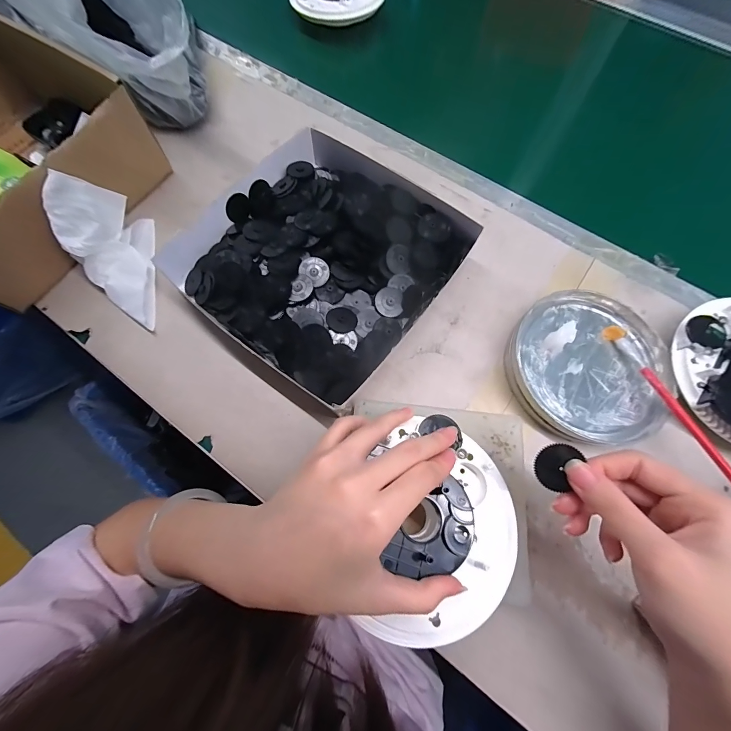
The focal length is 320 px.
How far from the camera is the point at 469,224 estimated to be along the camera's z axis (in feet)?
0.93

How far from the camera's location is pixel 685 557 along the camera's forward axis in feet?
0.45

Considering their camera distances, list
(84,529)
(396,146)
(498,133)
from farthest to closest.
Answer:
(498,133) > (396,146) > (84,529)

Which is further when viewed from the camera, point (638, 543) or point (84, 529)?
point (84, 529)

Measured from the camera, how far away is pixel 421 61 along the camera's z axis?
0.57 meters

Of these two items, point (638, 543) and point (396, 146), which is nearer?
point (638, 543)

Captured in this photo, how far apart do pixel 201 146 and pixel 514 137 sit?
24.12 inches

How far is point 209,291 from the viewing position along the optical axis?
0.928 feet

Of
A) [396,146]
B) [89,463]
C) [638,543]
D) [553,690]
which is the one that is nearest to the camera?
[638,543]

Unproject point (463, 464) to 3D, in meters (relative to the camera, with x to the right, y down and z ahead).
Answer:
(0.065, 0.065, 0.211)

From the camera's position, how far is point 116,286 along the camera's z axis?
0.29m

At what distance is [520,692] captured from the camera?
0.679 ft

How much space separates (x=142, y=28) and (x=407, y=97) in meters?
0.46

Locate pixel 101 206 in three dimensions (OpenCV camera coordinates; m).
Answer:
(-0.222, -0.134, 0.267)

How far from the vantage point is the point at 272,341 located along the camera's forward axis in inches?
10.64

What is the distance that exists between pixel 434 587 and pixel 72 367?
1307 millimetres

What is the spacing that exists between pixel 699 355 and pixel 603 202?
0.53 meters

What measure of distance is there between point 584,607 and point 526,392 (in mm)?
156

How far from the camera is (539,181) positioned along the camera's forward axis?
0.70 meters

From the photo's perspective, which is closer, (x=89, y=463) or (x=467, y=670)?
(x=467, y=670)

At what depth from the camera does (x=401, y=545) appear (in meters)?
0.18

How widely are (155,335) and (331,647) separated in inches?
12.91

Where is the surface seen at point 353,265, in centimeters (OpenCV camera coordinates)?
(-1.1, -9.0, 28.5)
